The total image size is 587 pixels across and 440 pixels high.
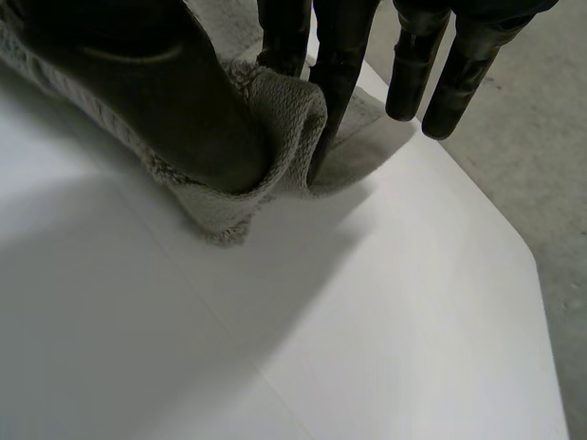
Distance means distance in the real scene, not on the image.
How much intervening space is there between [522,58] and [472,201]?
0.690 ft

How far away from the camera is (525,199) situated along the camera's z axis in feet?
1.811

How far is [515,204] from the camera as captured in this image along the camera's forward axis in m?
0.560

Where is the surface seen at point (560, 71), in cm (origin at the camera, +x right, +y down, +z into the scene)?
(35.4, -19.6, 48.7)

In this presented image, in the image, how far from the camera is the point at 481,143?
55.8 centimetres

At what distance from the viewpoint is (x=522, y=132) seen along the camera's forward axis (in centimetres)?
52.8

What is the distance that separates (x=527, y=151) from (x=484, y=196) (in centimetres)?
8.6

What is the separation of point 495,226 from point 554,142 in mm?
152

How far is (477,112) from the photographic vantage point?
547 millimetres

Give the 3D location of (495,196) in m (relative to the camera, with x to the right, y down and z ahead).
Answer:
(0.310, -0.036, 0.570)

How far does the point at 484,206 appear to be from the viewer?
519mm

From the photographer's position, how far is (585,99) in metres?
0.484

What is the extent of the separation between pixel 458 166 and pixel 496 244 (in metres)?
0.171

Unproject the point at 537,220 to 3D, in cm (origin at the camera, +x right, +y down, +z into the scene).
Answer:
(36.4, 0.1, 55.3)

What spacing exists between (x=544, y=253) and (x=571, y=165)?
5.35 inches

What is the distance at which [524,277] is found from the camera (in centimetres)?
43.1

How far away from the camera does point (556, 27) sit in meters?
0.476

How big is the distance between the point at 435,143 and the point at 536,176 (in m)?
0.149
